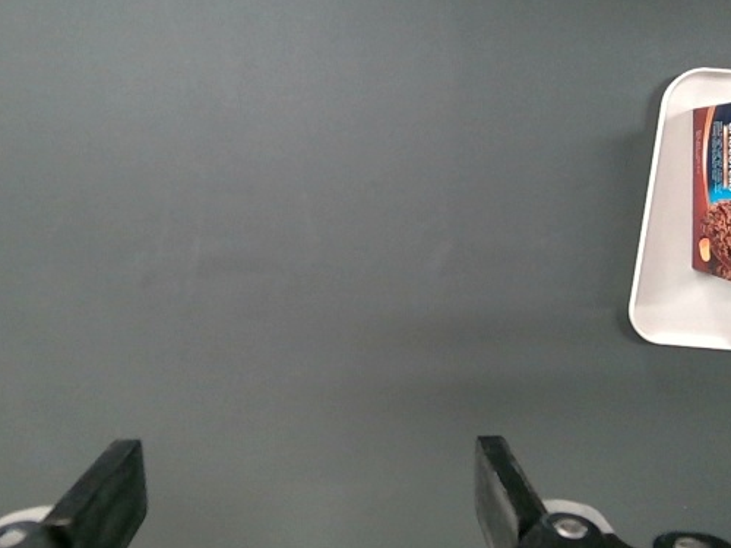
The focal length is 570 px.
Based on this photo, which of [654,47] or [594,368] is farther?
[594,368]

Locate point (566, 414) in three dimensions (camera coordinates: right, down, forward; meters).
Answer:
(0.209, 0.146, 0.601)

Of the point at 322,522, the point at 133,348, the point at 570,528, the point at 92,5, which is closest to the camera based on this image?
the point at 570,528

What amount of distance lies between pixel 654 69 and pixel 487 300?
26.9cm

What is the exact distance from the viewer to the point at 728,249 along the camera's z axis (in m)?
0.499

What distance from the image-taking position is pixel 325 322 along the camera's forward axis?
0.581 m

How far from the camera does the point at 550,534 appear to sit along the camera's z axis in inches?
4.03

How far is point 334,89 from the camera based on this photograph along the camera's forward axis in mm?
537

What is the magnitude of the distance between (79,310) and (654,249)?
58.5 centimetres

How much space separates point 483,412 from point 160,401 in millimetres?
340

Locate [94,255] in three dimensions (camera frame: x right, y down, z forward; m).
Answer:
(-0.277, -0.019, 0.567)

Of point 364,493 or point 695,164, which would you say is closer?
point 695,164

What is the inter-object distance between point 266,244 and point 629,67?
1.267 ft

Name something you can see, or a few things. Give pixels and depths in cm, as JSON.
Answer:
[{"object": "tray", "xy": [657, 240], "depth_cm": 56.5}]

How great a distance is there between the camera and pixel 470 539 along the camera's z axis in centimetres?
62.8

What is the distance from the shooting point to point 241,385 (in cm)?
59.4

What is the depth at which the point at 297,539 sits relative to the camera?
629 millimetres

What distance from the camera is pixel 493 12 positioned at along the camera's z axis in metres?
0.524
